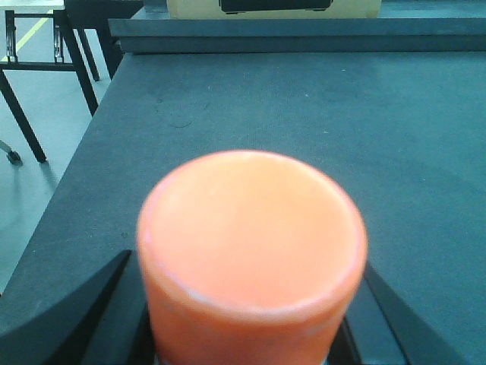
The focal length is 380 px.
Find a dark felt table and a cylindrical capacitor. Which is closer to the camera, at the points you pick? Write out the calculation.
Dark felt table: at (304, 114), depth ≈ 67.4 cm
Cylindrical capacitor: at (250, 229), depth ≈ 8.0 cm
Comparison: 8.0 < 67.4
Closer to the camera: cylindrical capacitor
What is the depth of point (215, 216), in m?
0.083
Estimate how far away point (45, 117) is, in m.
1.954
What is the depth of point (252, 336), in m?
0.068
